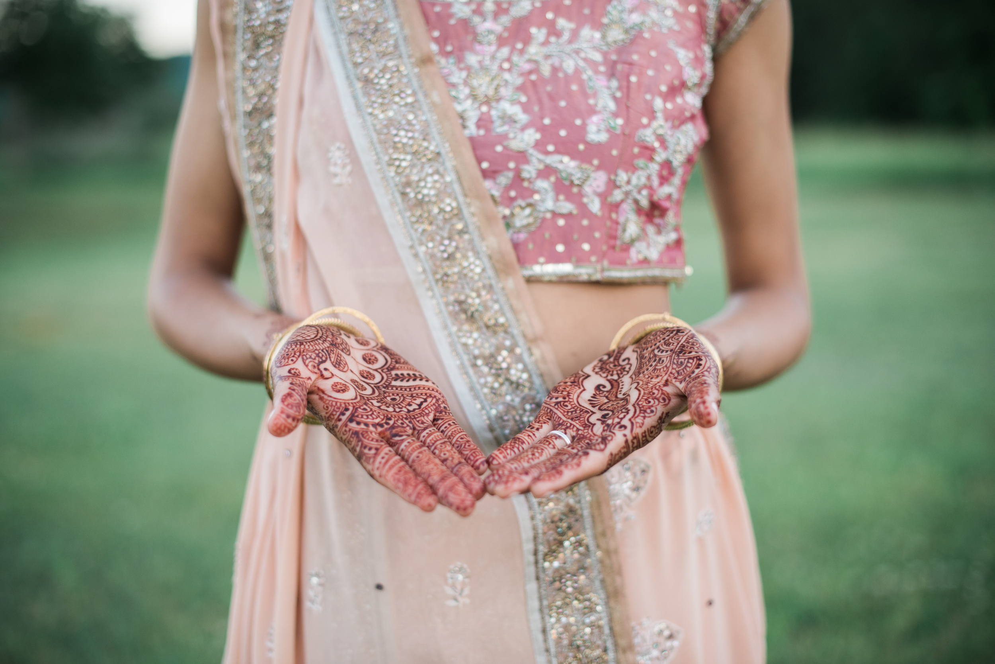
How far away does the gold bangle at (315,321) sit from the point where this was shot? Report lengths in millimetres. It's roughly 623 millimetres from the lens.
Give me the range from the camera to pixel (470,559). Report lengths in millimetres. I'd say 648 millimetres.
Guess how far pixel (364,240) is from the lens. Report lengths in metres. 0.658 metres or so.
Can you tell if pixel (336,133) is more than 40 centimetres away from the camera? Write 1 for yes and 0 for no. 1
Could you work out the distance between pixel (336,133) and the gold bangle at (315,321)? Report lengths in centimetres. 11.8 centimetres
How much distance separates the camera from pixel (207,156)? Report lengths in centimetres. Roughly 73.1 centimetres.
